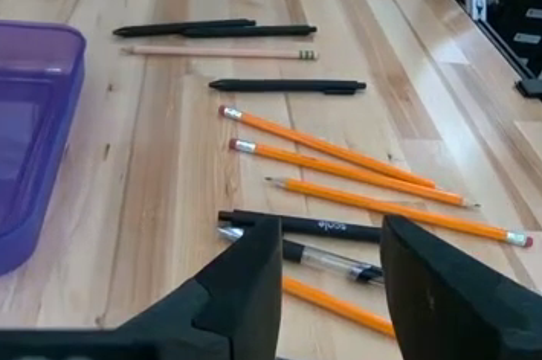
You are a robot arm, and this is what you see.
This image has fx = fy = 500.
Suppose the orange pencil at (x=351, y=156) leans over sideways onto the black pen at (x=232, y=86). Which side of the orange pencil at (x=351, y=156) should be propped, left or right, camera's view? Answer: left
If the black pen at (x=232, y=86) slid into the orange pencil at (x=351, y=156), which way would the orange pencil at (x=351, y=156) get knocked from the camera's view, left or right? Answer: right
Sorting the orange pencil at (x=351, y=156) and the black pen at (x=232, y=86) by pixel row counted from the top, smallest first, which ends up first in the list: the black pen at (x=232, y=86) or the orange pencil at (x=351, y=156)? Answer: the black pen
